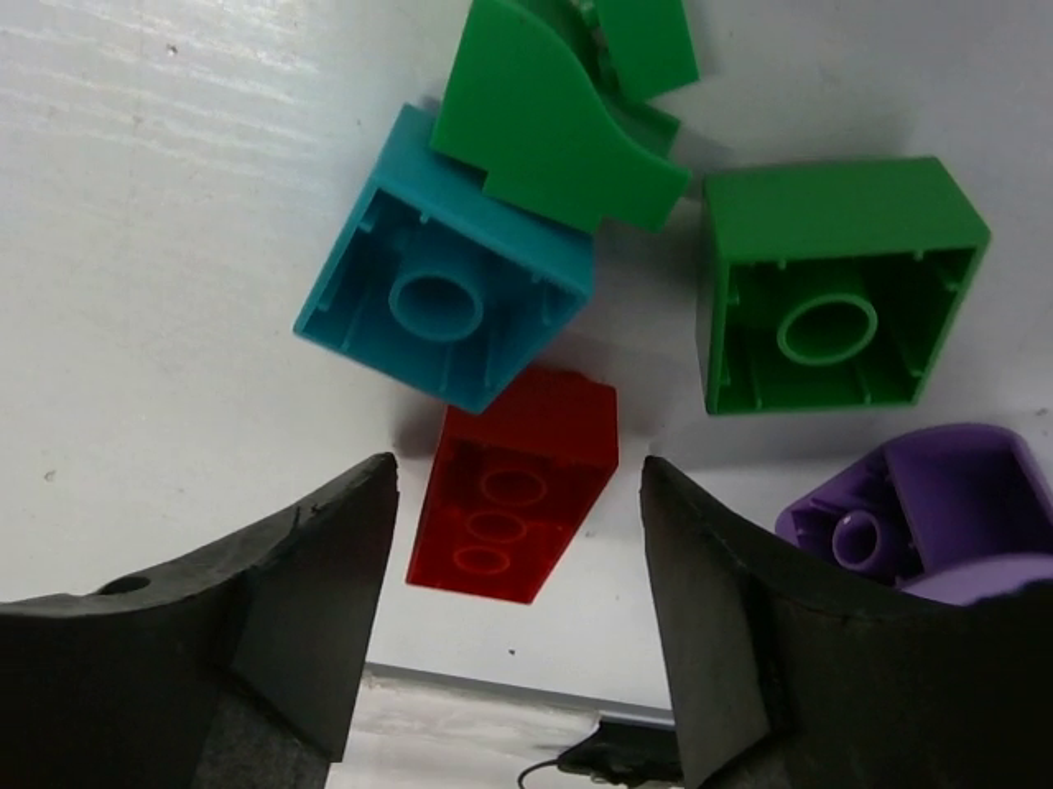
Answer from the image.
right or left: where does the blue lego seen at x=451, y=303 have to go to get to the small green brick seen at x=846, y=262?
right
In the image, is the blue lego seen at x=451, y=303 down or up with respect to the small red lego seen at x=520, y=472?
up
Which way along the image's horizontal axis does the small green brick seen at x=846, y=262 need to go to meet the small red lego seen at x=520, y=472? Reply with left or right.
left
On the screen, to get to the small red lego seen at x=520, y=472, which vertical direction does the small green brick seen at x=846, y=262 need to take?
down
